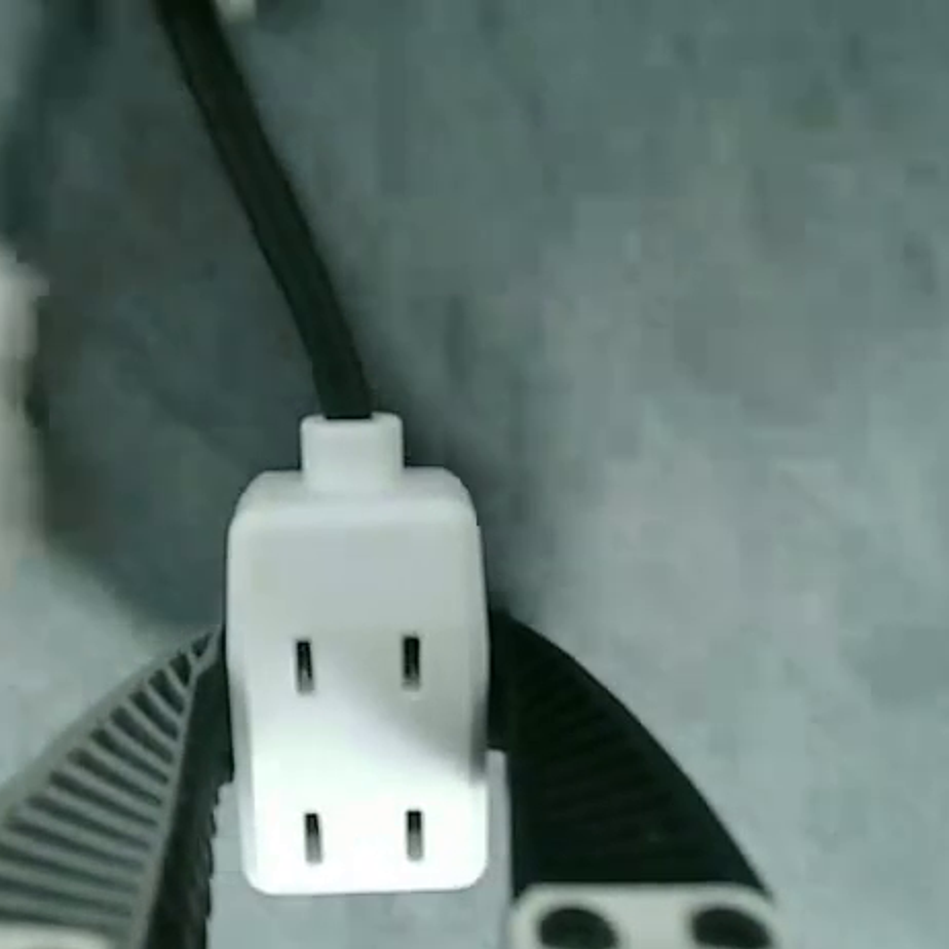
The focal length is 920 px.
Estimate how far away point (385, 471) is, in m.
0.11
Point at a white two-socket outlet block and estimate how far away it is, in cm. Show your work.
Location: (358, 600)
Edges: (358, 422), (358, 892)
Apparent span = 892 − 422 = 470 px
Physical span ≈ 6.0 cm
Distance = focal length × physical span ÷ apparent span = 920 × 6.0 ÷ 470 = 11.7 cm
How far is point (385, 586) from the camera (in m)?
0.11
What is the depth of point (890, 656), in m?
0.14
